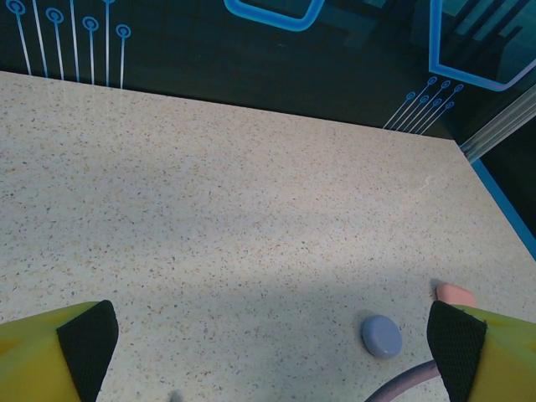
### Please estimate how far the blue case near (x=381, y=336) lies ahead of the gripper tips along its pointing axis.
0.200 m

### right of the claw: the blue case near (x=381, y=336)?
Yep

